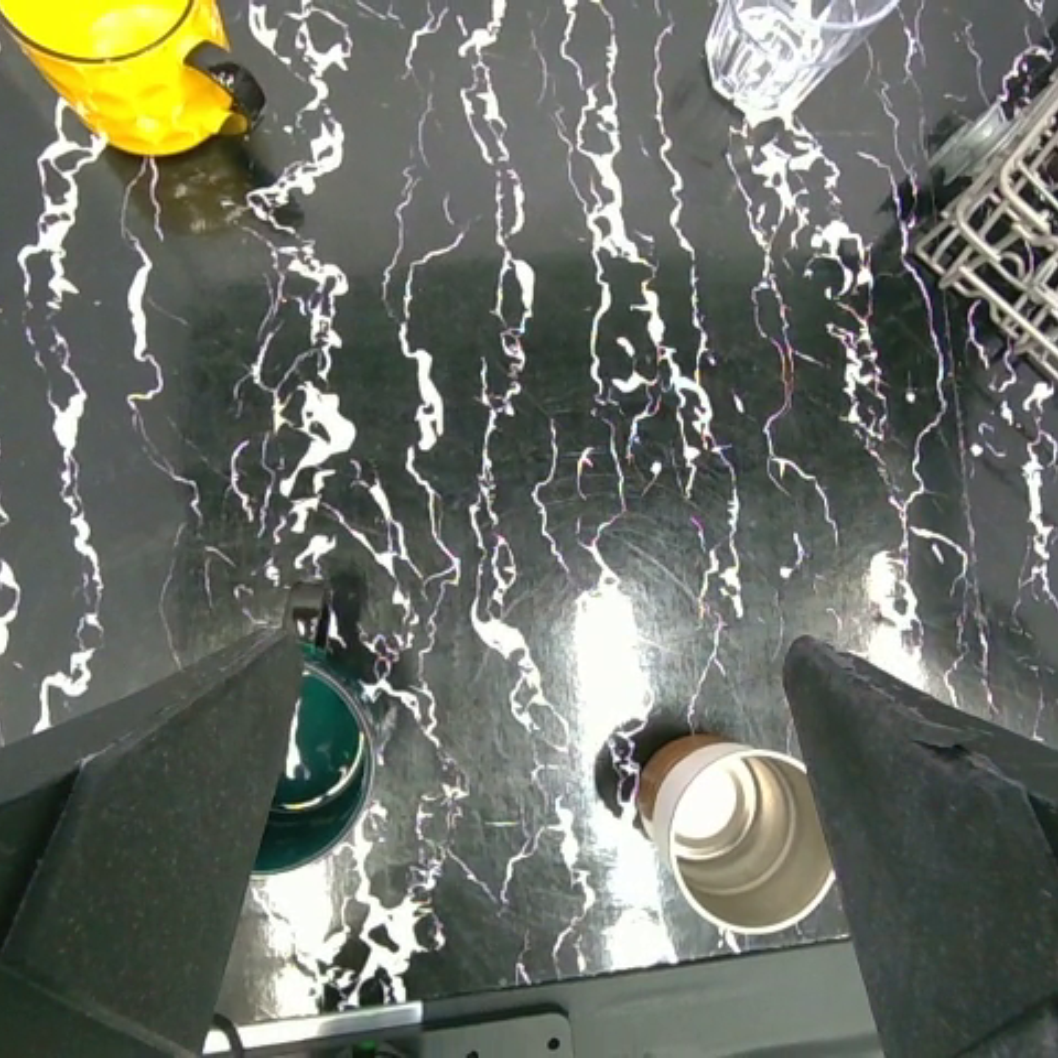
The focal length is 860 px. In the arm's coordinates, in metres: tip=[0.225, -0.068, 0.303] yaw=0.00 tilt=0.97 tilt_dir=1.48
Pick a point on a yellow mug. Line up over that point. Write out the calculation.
Yellow mug: pixel (146, 71)
Going straight down, the gripper lands at: (468, 631)
Gap right in the picture ≈ -0.149 m
Gap up in the picture ≈ 0.242 m
Picture right, in the arm's axes = (cos(yaw), sin(yaw)) = (cos(0.00), sin(0.00)) = (1.000, 0.000)
Picture up, in the arm's axes = (-sin(yaw), cos(yaw)) = (0.000, 1.000)
Move = gap right · picture right + gap up · picture up = -0.149 · (1.000, 0.000) + 0.242 · (0.000, 1.000) = (-0.149, 0.242) m
New position = tip + move = (0.225, -0.068) + (-0.149, 0.242) = (0.076, 0.174) m
Distance to move = √((-0.149)² + 0.242²) = 0.284 m
Already lined up (within 0.02 m)? 0.284 ≥ 0.02, so no
